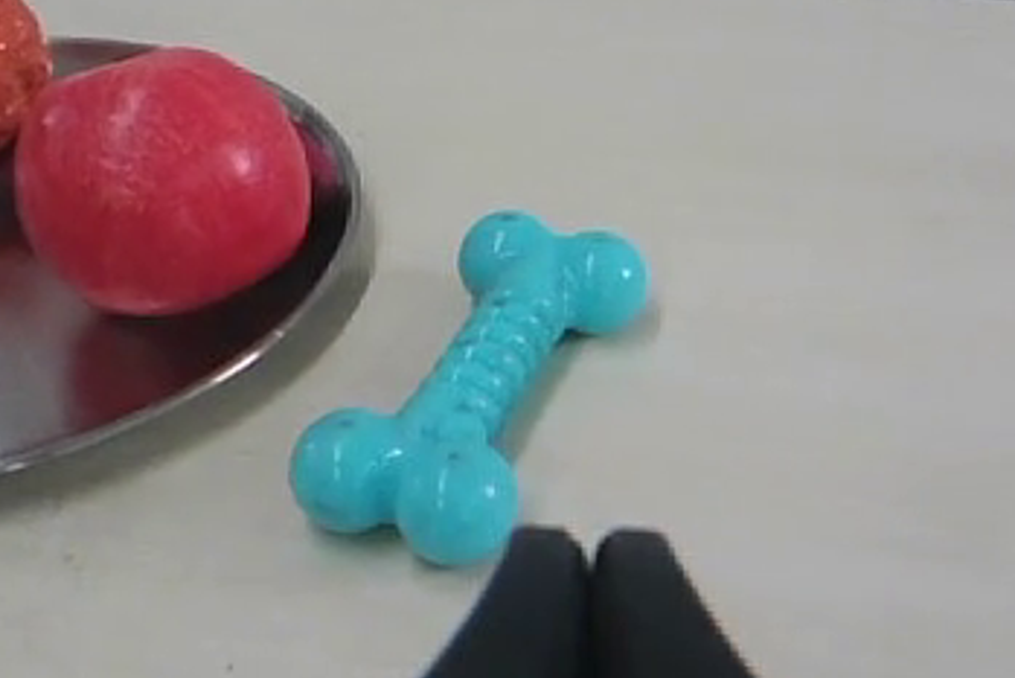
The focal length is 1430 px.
Is the red ball at <161, 158> small enough across to fit a 19 centimeters opening? Answer yes or no. yes
